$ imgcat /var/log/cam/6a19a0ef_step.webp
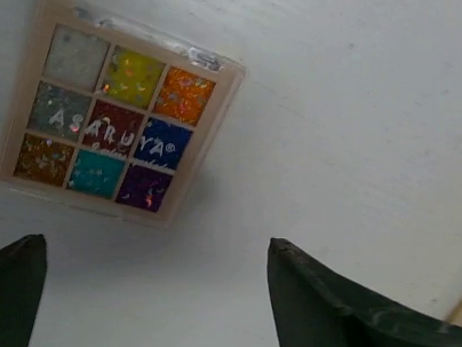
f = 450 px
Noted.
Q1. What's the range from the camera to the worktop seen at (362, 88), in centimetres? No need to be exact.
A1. 18 centimetres

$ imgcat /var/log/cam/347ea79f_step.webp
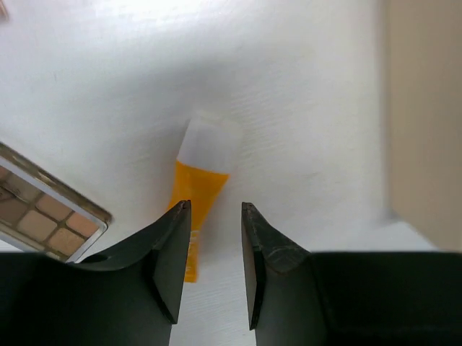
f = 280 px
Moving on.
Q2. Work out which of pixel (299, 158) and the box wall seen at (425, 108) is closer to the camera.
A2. the box wall seen at (425, 108)

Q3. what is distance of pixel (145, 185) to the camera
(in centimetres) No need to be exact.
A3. 18 centimetres

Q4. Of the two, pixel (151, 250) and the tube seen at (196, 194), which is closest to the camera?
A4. pixel (151, 250)

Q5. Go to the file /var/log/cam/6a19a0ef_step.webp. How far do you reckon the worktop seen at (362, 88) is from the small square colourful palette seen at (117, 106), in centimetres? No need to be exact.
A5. 10 centimetres

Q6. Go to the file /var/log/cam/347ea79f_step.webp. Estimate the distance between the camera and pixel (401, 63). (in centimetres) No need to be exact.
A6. 16 centimetres

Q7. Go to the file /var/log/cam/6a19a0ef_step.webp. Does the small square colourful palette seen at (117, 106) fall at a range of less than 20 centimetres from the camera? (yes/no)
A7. yes

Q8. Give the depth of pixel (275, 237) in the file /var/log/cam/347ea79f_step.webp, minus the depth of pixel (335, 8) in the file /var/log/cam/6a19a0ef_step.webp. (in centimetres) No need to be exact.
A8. -7 centimetres

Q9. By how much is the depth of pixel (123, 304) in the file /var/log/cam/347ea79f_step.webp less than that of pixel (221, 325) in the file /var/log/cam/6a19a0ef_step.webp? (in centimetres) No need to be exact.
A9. 17 centimetres

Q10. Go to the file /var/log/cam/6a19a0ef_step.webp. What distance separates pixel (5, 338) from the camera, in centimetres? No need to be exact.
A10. 11 centimetres

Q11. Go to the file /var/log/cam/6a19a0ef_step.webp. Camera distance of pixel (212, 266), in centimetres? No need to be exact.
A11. 21 centimetres

